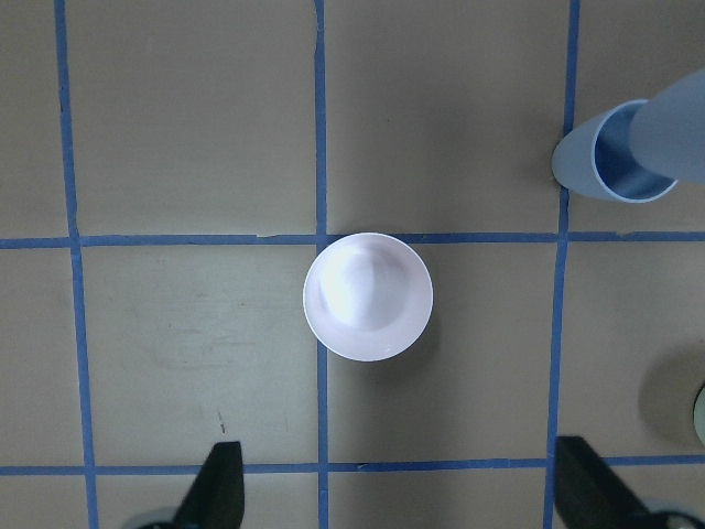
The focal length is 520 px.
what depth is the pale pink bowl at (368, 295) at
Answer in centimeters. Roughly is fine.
~51 centimeters
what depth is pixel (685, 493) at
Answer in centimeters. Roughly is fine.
~56 centimeters
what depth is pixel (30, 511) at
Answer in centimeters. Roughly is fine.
~54 centimeters
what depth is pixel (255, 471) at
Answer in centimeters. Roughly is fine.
~54 centimeters
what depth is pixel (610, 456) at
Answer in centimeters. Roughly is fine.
~55 centimeters
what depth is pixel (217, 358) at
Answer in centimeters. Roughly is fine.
~52 centimeters
